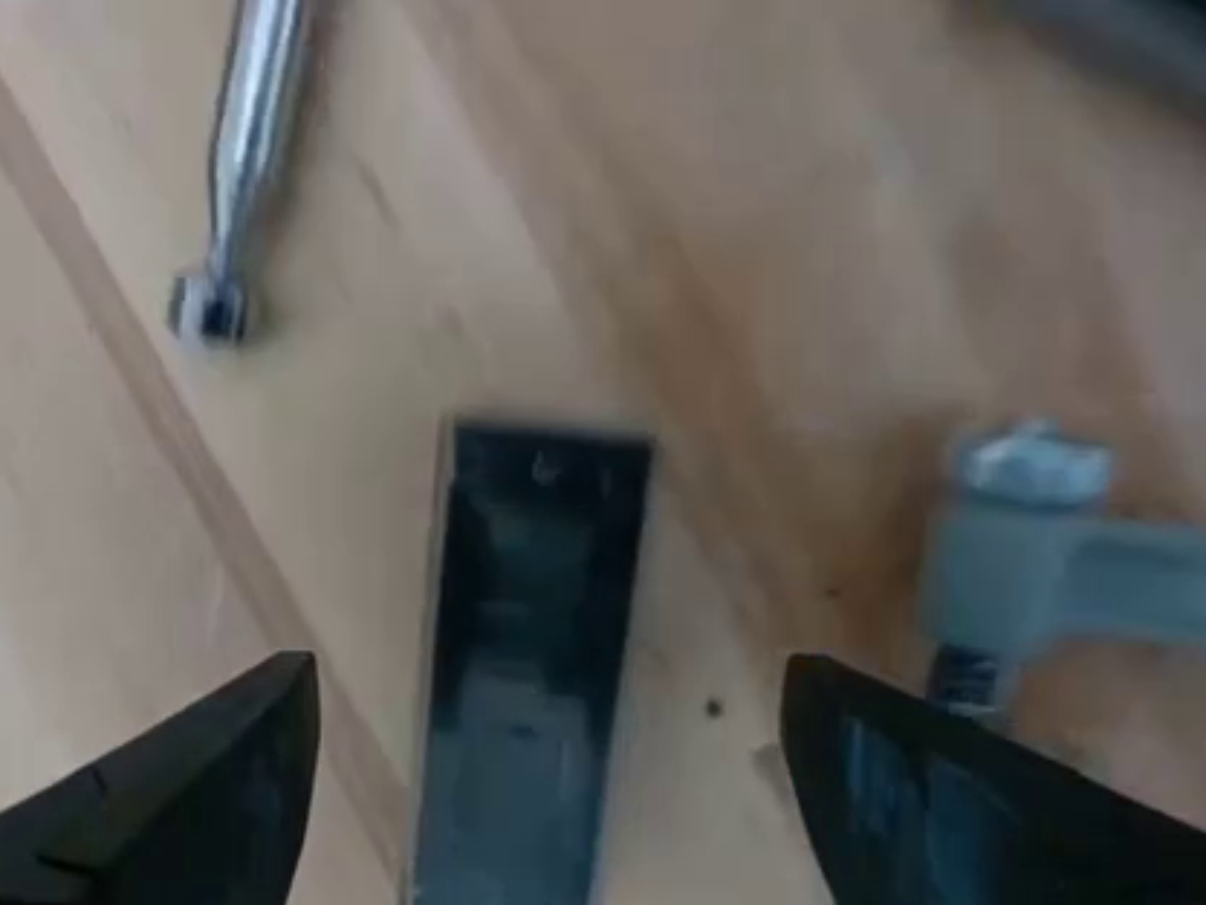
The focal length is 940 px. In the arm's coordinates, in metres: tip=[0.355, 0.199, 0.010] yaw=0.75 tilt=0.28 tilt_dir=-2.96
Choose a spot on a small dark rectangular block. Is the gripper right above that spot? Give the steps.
Small dark rectangular block: at (524, 686)
Where the gripper would land: (559, 681)
Gap right in the picture ≈ -0.004 m
Gap up in the picture ≈ 0.000 m
Picture right, in the arm's axes = (cos(yaw), sin(yaw)) = (cos(0.75), sin(0.75)) = (0.732, 0.682)
Picture up, in the arm's axes = (-sin(yaw), cos(yaw)) = (-0.682, 0.732)
Move = gap right · picture right + gap up · picture up = -0.004 · (0.732, 0.682) + 0.000 · (-0.682, 0.732) = (-0.003, -0.003) m
New position = tip + move = (0.355, 0.199) + (-0.003, -0.003) = (0.352, 0.196) m
Distance to move = √((-0.003)² + (-0.003)²) = 0.004 m
Lined up (within 0.02 m)? 0.004 < 0.02, so yes
